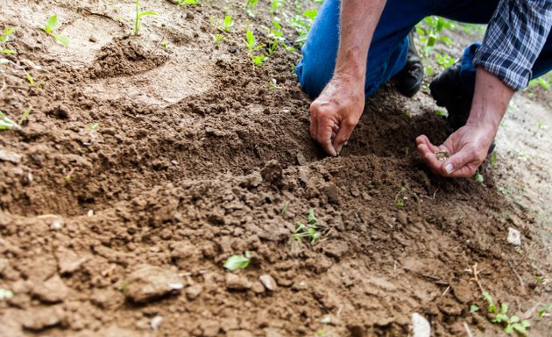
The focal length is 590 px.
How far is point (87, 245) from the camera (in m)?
0.998
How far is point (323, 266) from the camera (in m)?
1.058
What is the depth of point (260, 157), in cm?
126.6
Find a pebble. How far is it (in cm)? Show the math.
Pixel: (151, 283)
Opposite edges: (126, 287), (181, 278)
Apparent size = √((181 − 126)² + (287 − 278)²) = 56 px
Real size ≈ 9.0 cm
Distance from the camera = focal length × real size ÷ apparent size = 590 × 9.0 ÷ 56 = 94.8 cm
